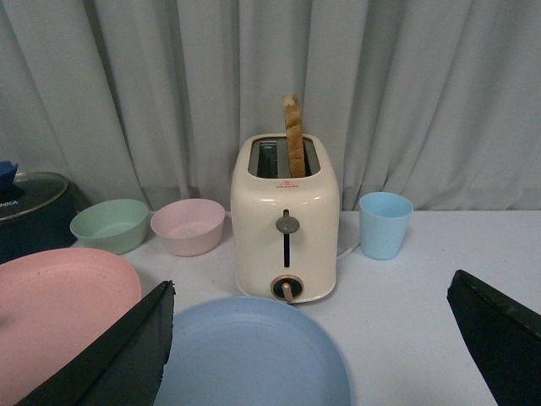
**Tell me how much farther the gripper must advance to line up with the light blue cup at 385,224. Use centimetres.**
31.4 centimetres

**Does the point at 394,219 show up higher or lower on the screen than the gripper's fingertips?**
higher

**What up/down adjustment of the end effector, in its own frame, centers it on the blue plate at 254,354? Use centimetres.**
25.3 centimetres down

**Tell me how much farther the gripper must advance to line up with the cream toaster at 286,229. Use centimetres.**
20.9 centimetres

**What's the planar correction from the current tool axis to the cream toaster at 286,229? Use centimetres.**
0.7 centimetres right, 12.1 centimetres down

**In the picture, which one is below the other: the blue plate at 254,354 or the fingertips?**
the blue plate at 254,354

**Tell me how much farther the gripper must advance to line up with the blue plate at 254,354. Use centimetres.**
16.0 centimetres

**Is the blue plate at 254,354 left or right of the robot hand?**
left

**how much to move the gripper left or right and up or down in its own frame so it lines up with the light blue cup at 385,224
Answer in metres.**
0.150 metres right, 0.183 metres down

